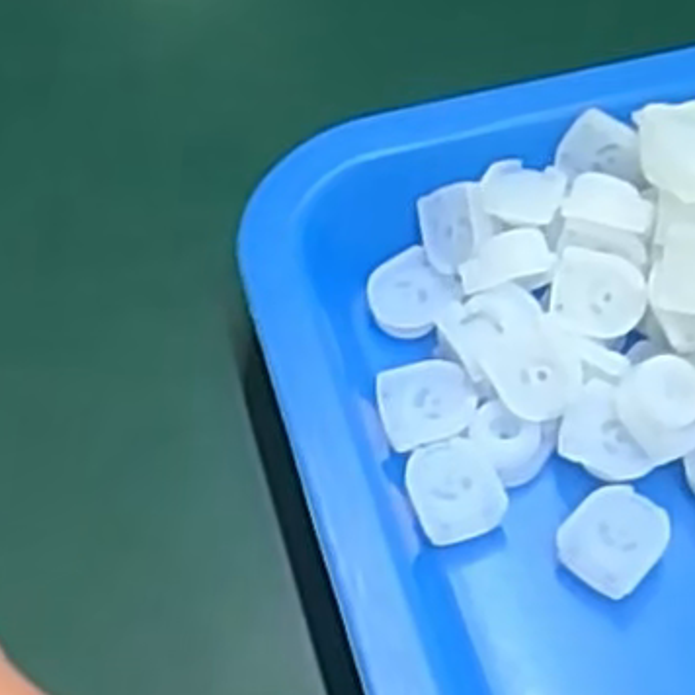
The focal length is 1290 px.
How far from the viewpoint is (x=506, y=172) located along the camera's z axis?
270 mm

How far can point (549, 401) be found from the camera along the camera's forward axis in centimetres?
24.4

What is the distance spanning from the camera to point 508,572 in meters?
0.24

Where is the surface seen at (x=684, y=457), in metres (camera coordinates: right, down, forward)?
(0.063, 0.020, 0.238)

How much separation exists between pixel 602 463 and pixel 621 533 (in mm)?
15

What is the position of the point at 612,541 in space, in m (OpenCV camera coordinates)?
(0.048, 0.035, 0.232)

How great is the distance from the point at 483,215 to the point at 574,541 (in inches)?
2.72

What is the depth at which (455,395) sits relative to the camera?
0.823 feet

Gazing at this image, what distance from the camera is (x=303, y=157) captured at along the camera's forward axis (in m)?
0.27

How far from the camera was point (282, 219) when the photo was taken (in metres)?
0.26

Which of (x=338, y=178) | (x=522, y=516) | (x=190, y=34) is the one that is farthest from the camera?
(x=190, y=34)

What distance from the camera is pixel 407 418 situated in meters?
0.25

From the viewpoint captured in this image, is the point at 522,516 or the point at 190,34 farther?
the point at 190,34

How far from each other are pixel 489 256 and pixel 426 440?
1.52 inches

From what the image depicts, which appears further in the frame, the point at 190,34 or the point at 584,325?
the point at 190,34

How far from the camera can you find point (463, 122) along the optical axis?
276 millimetres

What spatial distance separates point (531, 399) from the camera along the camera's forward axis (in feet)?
0.80

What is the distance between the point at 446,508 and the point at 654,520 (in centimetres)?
3.8

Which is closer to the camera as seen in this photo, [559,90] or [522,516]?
[522,516]

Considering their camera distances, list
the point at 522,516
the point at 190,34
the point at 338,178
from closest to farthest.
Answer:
1. the point at 522,516
2. the point at 338,178
3. the point at 190,34

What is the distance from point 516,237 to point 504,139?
0.03m

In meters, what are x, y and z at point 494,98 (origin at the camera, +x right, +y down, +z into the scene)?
(0.032, -0.054, 0.276)
